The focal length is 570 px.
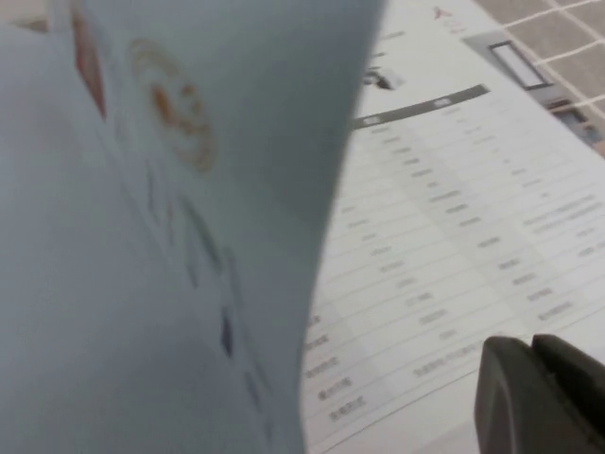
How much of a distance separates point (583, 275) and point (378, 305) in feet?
0.332

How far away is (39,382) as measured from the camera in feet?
0.683

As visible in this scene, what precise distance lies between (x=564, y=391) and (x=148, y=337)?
166 millimetres

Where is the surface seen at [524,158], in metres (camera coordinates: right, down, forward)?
(0.124, -0.042, 0.317)

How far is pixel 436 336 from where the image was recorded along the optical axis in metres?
0.232

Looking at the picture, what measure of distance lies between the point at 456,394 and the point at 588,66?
293 mm

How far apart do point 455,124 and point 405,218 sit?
0.288 ft

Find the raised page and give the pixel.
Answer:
[190,235]

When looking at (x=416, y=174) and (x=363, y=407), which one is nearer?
(x=363, y=407)

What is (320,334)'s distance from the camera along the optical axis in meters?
0.227

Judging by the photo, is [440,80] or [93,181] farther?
[440,80]

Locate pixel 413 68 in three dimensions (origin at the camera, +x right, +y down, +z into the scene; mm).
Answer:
(73, -106, 367)

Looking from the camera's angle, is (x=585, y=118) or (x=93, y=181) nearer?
(x=93, y=181)

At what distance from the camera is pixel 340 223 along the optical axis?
26.8 centimetres

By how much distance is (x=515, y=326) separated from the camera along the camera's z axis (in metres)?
0.241

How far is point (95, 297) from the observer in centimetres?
23.0

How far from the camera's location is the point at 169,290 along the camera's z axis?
0.233 metres

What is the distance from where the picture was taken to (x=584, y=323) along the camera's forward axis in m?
0.247
